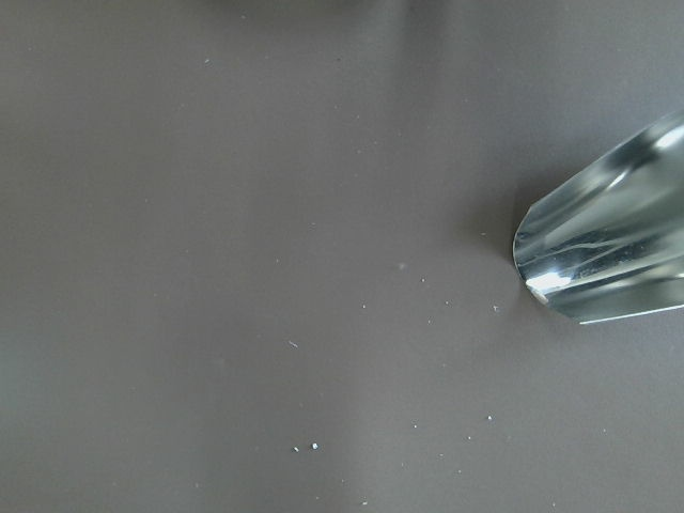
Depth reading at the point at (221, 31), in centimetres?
29.2
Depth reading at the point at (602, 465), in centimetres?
28.1
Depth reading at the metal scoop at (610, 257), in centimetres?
26.1
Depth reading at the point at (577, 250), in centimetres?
26.5
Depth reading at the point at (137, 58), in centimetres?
29.5
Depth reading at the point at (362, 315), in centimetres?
28.8
